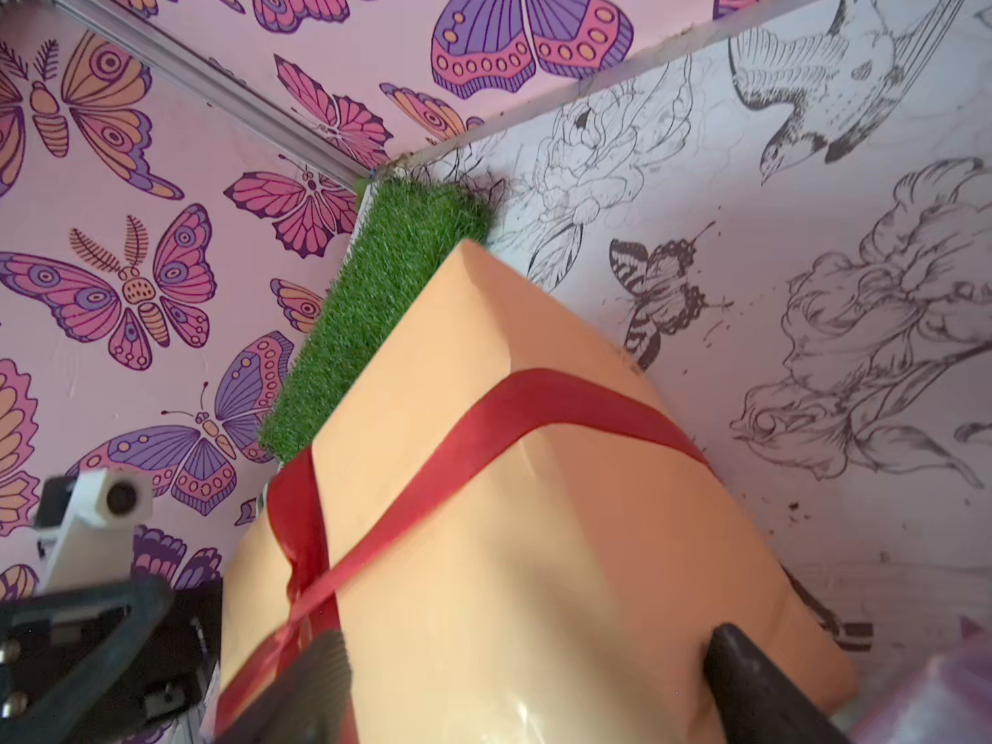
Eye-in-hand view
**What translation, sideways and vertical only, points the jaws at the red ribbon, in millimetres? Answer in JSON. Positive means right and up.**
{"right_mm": 3, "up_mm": 29}

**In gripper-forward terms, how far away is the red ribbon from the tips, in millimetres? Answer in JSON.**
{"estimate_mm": 55}

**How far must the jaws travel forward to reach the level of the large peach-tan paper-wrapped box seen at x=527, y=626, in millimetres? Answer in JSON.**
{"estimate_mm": 10}

